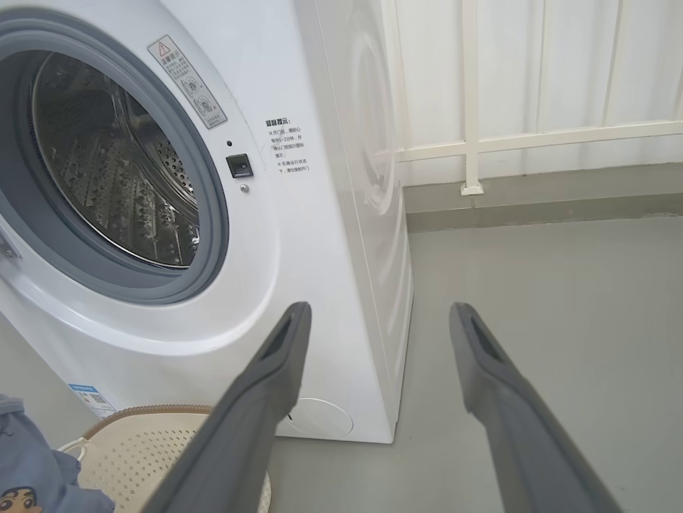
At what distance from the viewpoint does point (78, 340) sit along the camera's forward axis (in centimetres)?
54.7

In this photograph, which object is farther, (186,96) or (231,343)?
(231,343)

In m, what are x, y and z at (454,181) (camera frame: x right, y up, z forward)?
(0.371, 0.246, 1.121)

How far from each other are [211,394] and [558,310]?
0.65m

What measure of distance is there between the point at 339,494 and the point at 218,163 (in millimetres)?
462

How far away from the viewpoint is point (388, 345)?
0.50 m

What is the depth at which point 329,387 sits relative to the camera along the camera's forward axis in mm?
468

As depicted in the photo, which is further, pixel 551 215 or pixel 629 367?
pixel 551 215

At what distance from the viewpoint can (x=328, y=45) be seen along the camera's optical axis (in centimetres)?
30.6

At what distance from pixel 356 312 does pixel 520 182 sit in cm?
89.1

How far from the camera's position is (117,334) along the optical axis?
53.5 centimetres

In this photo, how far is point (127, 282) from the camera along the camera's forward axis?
50.1 centimetres

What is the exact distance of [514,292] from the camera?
2.434 ft

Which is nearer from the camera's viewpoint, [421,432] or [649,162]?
[421,432]

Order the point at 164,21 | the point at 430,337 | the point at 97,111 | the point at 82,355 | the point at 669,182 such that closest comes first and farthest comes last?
the point at 164,21
the point at 97,111
the point at 82,355
the point at 430,337
the point at 669,182

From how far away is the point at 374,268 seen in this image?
43.6cm

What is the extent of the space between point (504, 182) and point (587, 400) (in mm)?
730

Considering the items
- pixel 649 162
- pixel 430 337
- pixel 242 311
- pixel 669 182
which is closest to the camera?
pixel 242 311

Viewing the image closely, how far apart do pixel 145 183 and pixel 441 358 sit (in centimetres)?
58.3

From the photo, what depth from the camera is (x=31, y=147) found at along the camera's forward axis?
0.47 m

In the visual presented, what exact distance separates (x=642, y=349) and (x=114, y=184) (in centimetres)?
89.8

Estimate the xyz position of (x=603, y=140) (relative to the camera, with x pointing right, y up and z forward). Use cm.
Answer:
(77.4, 34.2, 96.3)

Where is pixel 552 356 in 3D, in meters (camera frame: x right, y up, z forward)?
(0.371, -0.176, 0.587)
